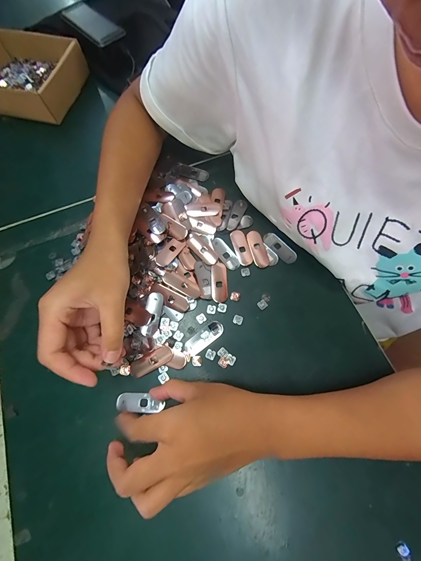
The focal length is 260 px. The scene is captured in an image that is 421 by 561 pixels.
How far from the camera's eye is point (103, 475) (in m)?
0.262

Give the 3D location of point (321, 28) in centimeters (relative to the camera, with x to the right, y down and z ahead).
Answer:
(7.4, -16.8, 17.0)

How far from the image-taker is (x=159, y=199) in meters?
0.356

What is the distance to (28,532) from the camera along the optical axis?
9.73 inches

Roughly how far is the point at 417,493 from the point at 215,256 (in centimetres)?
29.9

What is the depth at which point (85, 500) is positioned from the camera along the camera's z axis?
257 millimetres

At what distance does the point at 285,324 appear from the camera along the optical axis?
29.9 centimetres

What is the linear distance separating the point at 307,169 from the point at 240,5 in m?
0.128

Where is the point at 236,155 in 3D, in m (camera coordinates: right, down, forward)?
(0.031, -0.151, 0.314)

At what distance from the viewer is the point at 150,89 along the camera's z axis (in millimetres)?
298

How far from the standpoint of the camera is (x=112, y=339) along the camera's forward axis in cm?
23.1

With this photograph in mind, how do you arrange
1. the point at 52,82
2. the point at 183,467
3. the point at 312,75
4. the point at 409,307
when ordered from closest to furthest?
the point at 312,75 < the point at 183,467 < the point at 409,307 < the point at 52,82

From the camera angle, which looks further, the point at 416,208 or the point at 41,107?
the point at 41,107

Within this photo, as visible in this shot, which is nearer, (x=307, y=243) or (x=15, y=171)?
(x=307, y=243)

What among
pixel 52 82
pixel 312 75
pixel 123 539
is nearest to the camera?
pixel 312 75

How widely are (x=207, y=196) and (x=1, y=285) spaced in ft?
0.932

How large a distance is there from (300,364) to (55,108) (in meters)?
0.511

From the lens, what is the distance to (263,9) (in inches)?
6.91

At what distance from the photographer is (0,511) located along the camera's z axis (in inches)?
10.12

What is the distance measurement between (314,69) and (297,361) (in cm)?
26.4

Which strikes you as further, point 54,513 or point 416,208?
point 54,513

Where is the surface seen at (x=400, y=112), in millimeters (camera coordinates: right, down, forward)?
(126, -111, 169)

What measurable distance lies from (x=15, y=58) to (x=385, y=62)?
60.7 cm
